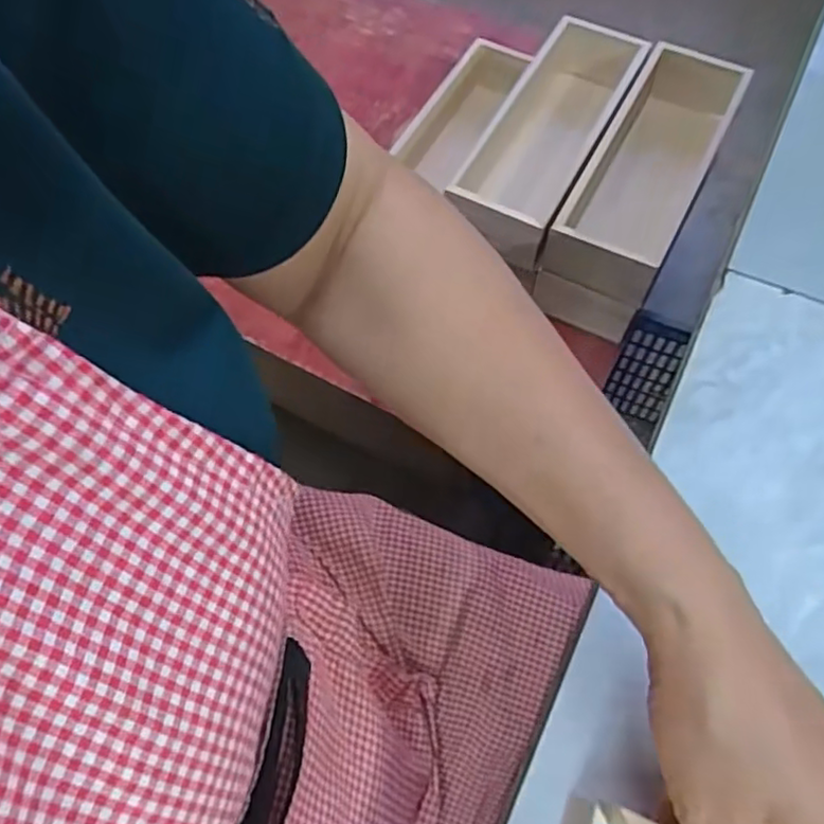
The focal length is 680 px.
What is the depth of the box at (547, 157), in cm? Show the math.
Endpoints: (599, 25), (486, 239)
Actual size ~ 25.2 cm
Size in the image = sqrt((599 - 486)**2 + (239 - 25)**2) = 242 px
Depth = focal length * actual size / size in the image = 680 * 25.2 / 242 = 70.8 cm
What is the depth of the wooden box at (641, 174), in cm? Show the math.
Endpoints: (703, 53), (565, 322)
Actual size ~ 30.6 cm
Size in the image = sqrt((703 - 565)**2 + (322 - 53)**2) = 302 px
Depth = focal length * actual size / size in the image = 680 * 30.6 / 302 = 68.9 cm
